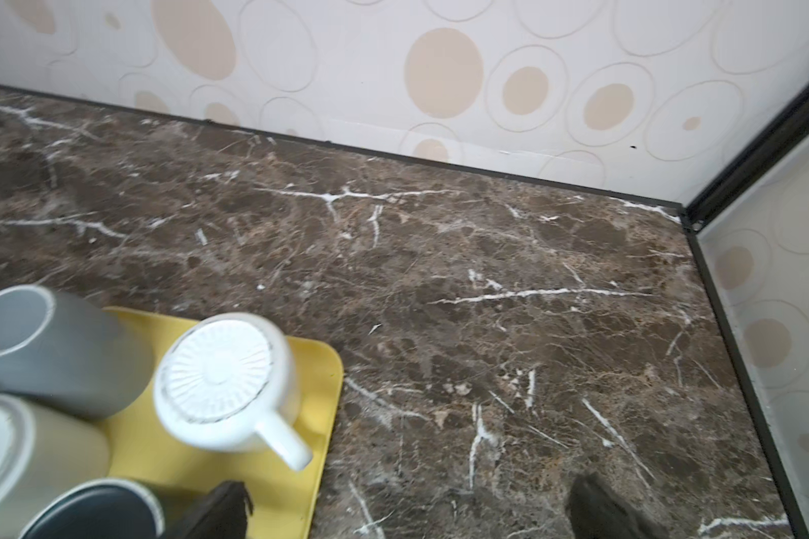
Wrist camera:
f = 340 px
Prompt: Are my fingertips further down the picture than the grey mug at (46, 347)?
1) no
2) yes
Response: 2)

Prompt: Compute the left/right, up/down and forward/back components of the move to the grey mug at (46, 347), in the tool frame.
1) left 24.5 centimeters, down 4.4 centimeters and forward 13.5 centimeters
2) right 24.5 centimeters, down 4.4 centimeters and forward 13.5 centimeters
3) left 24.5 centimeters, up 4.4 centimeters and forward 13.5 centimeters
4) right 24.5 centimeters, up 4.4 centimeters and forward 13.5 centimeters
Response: 1)

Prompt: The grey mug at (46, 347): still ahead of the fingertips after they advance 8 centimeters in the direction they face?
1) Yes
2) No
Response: 1)

